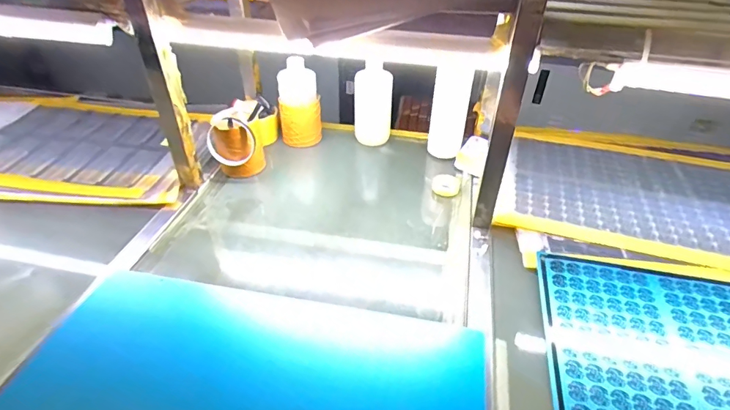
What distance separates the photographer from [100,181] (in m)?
0.72

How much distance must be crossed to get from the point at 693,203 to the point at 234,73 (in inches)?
34.43

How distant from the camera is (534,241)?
65.4 centimetres

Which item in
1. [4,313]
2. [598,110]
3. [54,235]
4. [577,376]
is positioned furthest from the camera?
[598,110]

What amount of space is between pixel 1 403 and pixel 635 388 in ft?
2.22

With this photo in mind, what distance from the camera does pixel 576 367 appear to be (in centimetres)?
49.3

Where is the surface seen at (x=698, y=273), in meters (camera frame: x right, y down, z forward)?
(0.464, 0.095, 0.600)

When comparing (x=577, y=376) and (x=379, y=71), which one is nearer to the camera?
(x=577, y=376)

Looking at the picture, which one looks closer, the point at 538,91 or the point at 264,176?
the point at 264,176

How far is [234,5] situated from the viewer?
32.28 inches

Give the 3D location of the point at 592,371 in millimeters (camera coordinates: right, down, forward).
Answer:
(259, 190, 490)

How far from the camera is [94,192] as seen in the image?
629mm

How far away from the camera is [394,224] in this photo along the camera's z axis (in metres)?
0.68

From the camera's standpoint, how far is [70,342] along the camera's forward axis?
0.50 meters

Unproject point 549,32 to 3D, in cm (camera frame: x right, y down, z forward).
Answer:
(22.4, -21.0, 52.2)

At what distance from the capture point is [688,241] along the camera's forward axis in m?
0.65

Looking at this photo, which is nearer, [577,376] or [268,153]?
[577,376]

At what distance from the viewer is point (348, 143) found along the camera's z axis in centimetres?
88.6

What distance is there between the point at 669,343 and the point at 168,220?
0.70 metres

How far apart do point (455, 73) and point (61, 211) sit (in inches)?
27.51

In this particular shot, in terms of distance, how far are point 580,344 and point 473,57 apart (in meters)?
0.51

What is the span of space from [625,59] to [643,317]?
321mm

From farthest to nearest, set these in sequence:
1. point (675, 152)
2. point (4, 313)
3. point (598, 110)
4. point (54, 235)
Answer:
1. point (598, 110)
2. point (675, 152)
3. point (54, 235)
4. point (4, 313)
